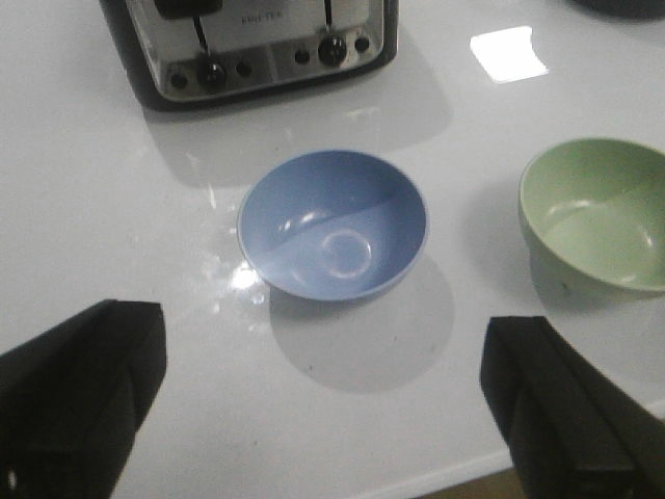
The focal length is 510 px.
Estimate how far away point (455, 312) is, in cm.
37.3
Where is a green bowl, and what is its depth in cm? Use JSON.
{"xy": [592, 192], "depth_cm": 40.4}
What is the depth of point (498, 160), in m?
0.456
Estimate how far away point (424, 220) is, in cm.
35.4
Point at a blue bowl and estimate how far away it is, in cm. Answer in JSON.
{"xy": [334, 222], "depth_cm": 42.1}
